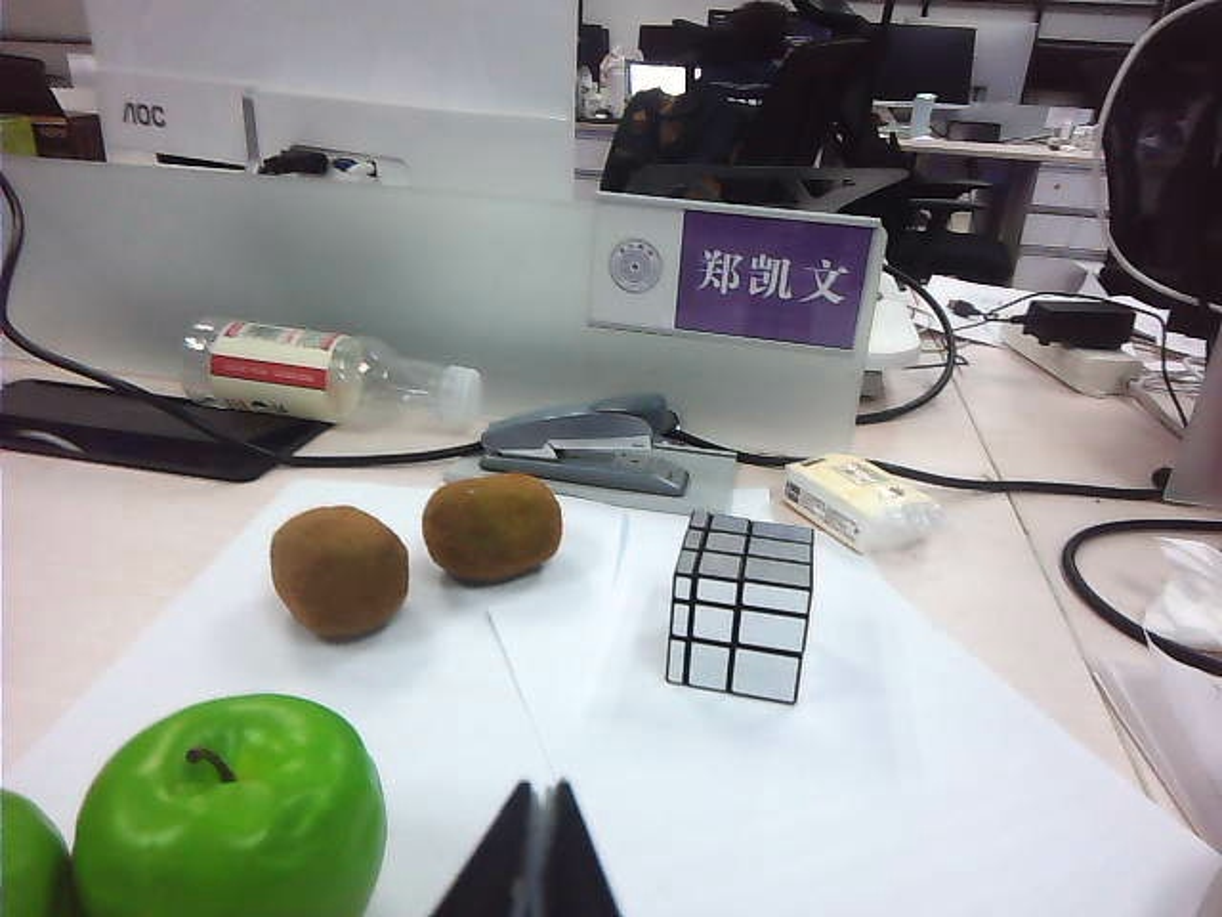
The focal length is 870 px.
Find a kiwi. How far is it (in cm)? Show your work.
Location: (337, 562)
Endpoints: (272, 573), (407, 573)
Size in pixels = 407 - 272 = 135 px
Real size: about 6.0 cm
Distance = focal length * real size / size in pixels = 870 * 6.0 / 135 = 38.7 cm
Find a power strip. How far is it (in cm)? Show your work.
Location: (1096, 373)
Endpoints: (1013, 351), (1130, 379)
Size in pixels = sqrt((1130 - 1013)^2 + (379 - 351)^2) = 120 px
Real size: about 11.8 cm
Distance = focal length * real size / size in pixels = 870 * 11.8 / 120 = 85.5 cm
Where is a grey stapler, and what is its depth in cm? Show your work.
Location: (596, 444)
Endpoints: (582, 482), (592, 403)
Size in pixels = sqrt((592 - 582)^2 + (482 - 403)^2) = 80 px
Real size: about 5.1 cm
Distance = focal length * real size / size in pixels = 870 * 5.1 / 80 = 55.5 cm
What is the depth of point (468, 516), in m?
0.429
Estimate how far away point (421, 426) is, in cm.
63.1
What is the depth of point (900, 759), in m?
0.348
